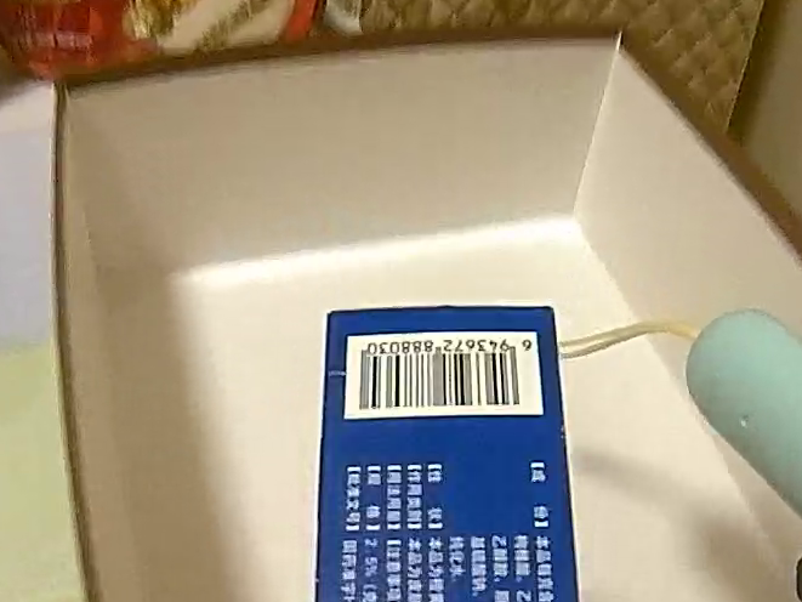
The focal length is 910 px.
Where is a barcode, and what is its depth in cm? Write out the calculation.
Position in the image: (404, 373)
Endpoints: (346, 376), (541, 372)
Size in the image = sqrt((541 - 346)^2 + (376 - 372)^2) = 195 px
Actual size ≈ 3.0 cm
Depth = focal length * actual size / size in the image = 910 * 3.0 / 195 = 14.0 cm
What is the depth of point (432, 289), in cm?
41.5
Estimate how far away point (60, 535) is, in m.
0.317
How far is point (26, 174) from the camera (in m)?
0.435
